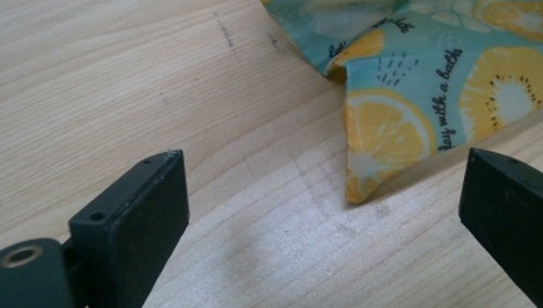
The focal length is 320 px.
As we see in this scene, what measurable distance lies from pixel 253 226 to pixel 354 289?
0.147ft

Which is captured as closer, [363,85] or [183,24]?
[363,85]

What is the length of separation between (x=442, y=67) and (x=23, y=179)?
0.618 feet

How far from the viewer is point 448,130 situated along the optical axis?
0.369ft

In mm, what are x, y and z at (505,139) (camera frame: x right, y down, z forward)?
(99, -6, 131)

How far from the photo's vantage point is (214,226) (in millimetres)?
134

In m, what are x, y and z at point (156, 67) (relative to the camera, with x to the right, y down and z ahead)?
(-0.061, -0.046, 0.174)

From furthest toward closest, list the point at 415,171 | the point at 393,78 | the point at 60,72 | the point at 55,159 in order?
the point at 60,72
the point at 55,159
the point at 415,171
the point at 393,78

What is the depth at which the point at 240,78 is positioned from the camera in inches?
6.45

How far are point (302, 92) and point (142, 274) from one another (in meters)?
0.108

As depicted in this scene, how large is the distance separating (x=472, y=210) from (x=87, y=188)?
15.3 centimetres

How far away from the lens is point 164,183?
0.080m

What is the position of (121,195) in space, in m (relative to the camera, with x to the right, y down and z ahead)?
(-0.032, 0.009, 0.071)

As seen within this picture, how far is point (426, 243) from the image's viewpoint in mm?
119

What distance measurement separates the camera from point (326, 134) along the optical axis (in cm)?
14.4

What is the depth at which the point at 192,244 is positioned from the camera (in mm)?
133

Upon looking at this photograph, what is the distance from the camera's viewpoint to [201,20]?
0.605 feet

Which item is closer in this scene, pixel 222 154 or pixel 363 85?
pixel 363 85

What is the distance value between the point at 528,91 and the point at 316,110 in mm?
83

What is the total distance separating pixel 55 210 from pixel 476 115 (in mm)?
178

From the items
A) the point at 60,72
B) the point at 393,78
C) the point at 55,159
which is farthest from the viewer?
the point at 60,72

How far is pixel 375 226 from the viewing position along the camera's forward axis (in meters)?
0.125

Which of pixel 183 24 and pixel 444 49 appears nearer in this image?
pixel 444 49
